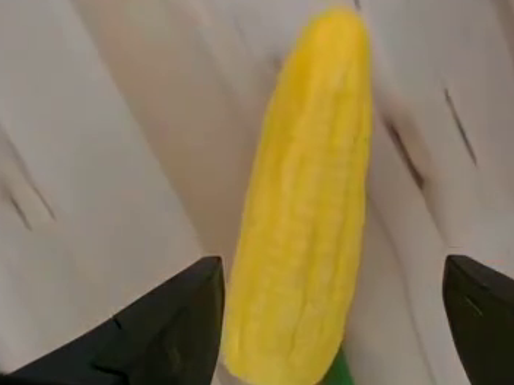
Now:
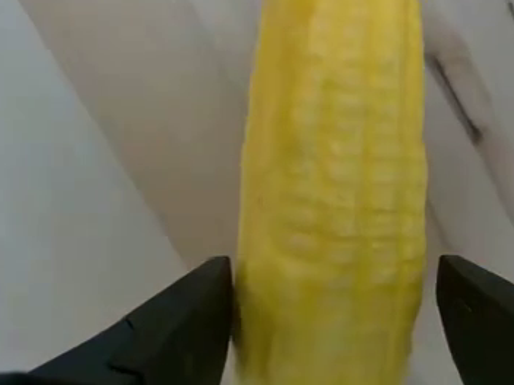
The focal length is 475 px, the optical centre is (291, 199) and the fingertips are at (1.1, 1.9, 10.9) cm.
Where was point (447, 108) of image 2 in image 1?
[400, 163]
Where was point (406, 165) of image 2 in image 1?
[349, 211]
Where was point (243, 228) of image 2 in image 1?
[241, 241]
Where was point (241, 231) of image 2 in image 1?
[239, 243]
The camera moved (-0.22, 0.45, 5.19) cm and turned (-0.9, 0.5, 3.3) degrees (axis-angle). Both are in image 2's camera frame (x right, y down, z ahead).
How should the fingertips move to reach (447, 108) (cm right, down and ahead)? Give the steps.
Same point in image 1: (400, 163)
Lens distortion: small
Corrected for the turn = (400, 163) rotated by (0.9, -0.5, -3.3) degrees = (393, 149)
Shift in x = 393 − 447 = -54 px
Pixels from centre = 393 − 291 = 102 px
Depth = (focal length × move right − pixels from centre × move ahead) / shift = (475 × (-0.22) − 102 × 5.19) / (-54) = (-104.5 − 529.38) / (-54) = -633.88 / (-54) = 11.7 cm
Right of the camera = (x − centre x) × depth / focal length = (447 − 291) × 11.7 / 475 = 3.8 cm
Down from the camera = (y − centre y) × depth / focal length = (108 − 199) × 11.7 / 475 = -2.2 cm
From the fingertips = (right, down, depth) − fingertips = (3.8, -2.2, 11.7) − (1.1, 1.9, 10.9) = (2.7, -4.1, 0.8) cm
Between the fingers? no
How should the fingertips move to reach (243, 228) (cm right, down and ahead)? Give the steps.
Same point in image 1: (241, 241)
Lens distortion: small
Corrected for the turn = (241, 241) rotated by (0.9, -0.5, -3.3) degrees = (239, 236)
Shift in y = 236 − 228 = 8 px, too small to triangulate
Estimated depth ≈ 9.7 cm
Right of the camera = (x − centre x) × depth / focal length = (243 − 291) × 9.7 / 475 = -1.0 cm
Down from the camera = (y − centre y) × depth / focal length = (228 − 199) × 9.7 / 475 = 0.6 cm
From the fingertips = (right, down, depth) − fingertips = (-1.0, 0.6, 9.7) − (1.1, 1.9, 10.9) = (-2.1, -1.3, -1.2) cm
Between the fingers? maybe
